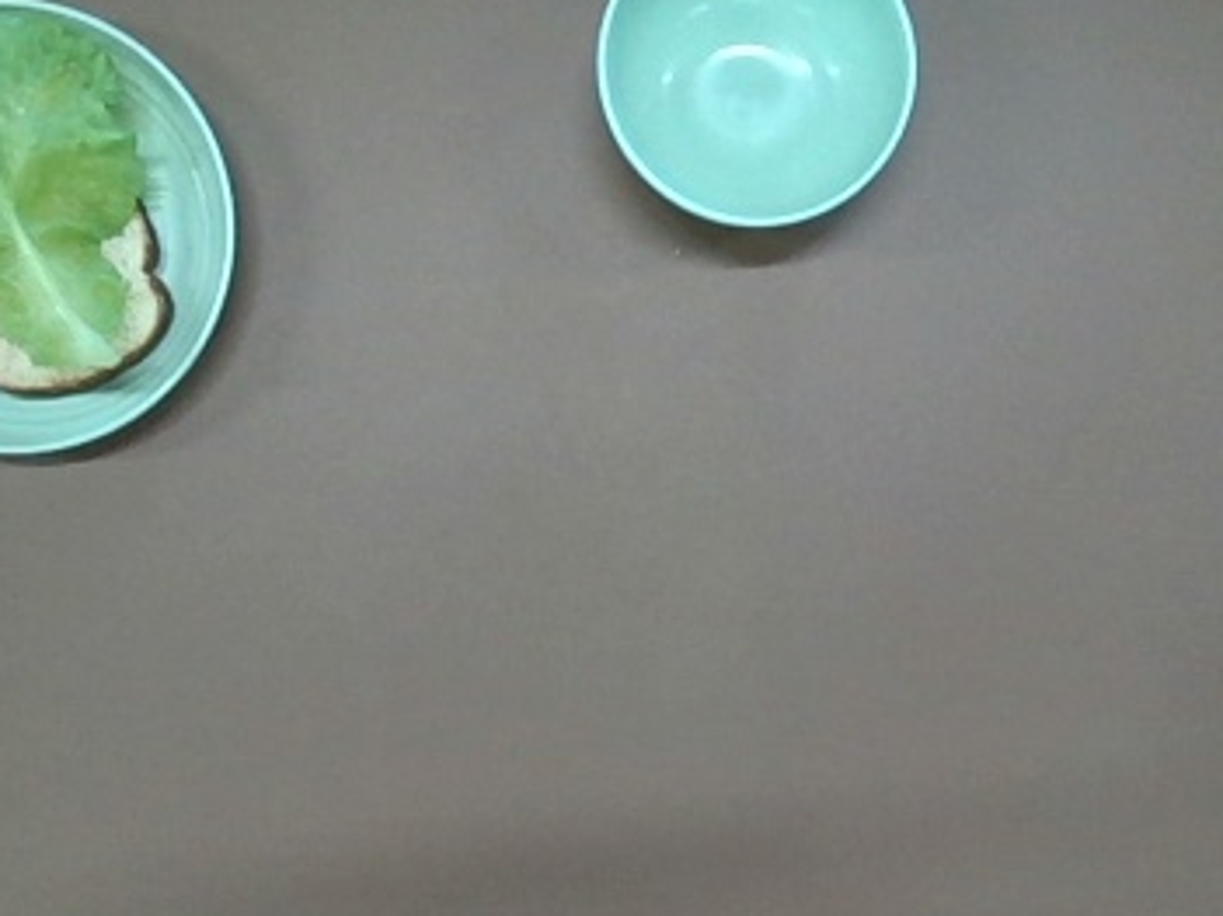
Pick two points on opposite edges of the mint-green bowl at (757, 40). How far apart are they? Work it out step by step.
Actual size ≈ 13.5 cm
Opposite edges: (597, 64), (914, 64)
Size in the image = 914 - 597 = 317 px
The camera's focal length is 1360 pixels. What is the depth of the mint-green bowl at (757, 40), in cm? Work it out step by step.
Depth = focal length * actual size / size in the image = 1360 * 13.5 / 317 = 57.9 cm
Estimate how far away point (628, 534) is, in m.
0.630
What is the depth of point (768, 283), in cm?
62.4
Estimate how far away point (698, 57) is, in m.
0.603
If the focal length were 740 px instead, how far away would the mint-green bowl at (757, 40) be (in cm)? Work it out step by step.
Depth = focal length * actual size / size in the image = 740 * 13.5 / 317 = 31.5 cm
